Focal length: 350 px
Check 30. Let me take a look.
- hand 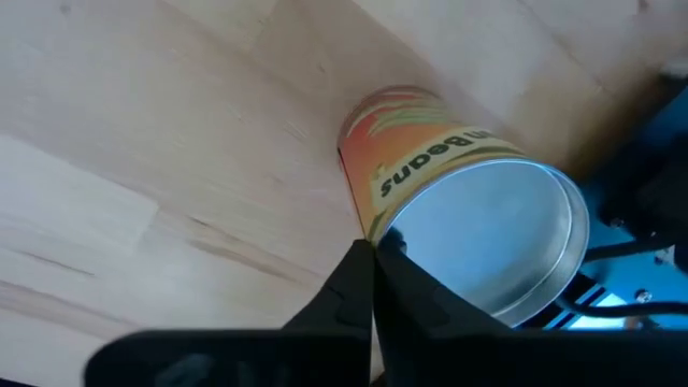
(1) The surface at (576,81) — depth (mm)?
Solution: 183
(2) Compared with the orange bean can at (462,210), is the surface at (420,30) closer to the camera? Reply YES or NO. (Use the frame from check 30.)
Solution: NO.
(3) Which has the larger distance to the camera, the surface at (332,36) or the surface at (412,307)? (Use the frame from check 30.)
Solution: surface at (332,36)
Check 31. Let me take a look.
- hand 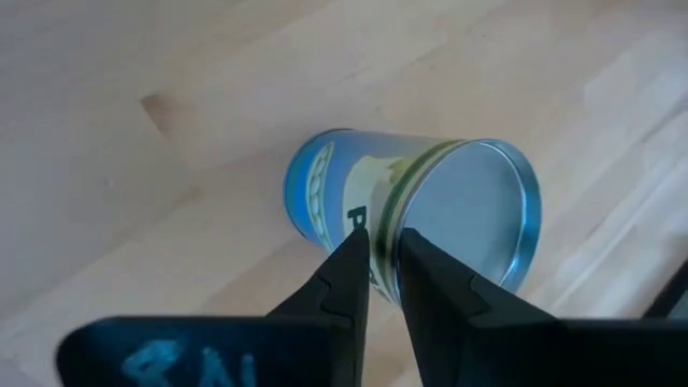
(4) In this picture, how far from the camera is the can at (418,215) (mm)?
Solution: 105
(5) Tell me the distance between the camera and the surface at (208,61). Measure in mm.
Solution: 151
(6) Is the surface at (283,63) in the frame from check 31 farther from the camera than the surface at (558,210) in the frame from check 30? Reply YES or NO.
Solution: YES.
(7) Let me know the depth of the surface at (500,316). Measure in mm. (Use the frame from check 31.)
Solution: 59
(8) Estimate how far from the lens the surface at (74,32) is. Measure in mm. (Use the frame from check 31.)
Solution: 128
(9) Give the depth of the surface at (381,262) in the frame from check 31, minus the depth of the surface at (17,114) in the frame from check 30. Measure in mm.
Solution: -65
